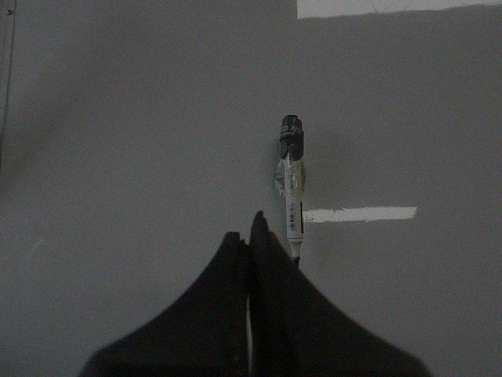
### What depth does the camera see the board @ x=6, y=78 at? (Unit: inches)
15.2 inches.

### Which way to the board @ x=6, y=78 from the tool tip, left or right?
Left.

